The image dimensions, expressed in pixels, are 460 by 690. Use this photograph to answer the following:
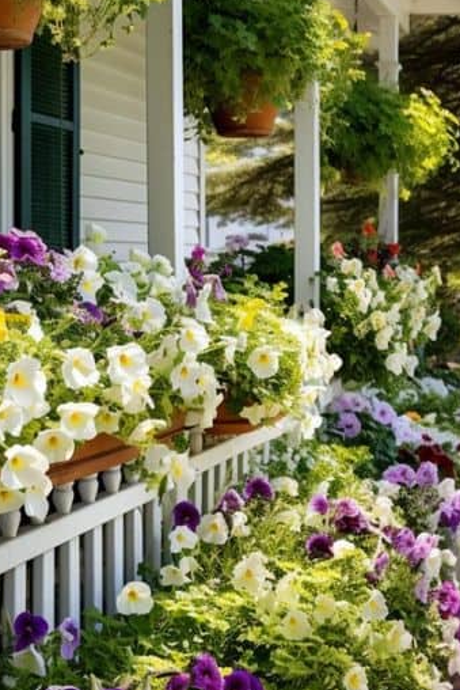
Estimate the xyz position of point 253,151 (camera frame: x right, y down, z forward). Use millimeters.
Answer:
(331, -2798, 19358)

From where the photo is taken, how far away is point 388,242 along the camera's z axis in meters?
8.45

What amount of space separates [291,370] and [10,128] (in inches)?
79.3

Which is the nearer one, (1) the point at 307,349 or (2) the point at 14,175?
(1) the point at 307,349

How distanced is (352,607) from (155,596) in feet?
1.64

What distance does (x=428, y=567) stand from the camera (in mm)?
4181

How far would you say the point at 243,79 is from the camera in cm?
464

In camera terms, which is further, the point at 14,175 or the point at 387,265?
the point at 387,265

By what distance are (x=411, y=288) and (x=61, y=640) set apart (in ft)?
14.3

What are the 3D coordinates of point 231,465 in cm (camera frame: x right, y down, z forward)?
(0, 39, 431)

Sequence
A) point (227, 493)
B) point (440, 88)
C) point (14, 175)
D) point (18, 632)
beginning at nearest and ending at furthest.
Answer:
point (18, 632) → point (227, 493) → point (14, 175) → point (440, 88)

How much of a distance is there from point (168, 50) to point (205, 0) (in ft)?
2.89

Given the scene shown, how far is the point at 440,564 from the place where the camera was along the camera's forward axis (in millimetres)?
4312

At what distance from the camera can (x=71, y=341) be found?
2.78 m

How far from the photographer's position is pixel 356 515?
3981 mm

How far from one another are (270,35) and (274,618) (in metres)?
2.12

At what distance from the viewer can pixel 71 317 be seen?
9.06 feet

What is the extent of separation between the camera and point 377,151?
22.1 ft

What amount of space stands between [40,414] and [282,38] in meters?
2.59

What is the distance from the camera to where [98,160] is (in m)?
6.68

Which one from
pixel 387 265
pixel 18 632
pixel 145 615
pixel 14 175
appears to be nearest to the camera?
pixel 18 632

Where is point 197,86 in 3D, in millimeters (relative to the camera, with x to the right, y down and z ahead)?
(-112, -885, 4573)

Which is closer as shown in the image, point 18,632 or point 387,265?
point 18,632
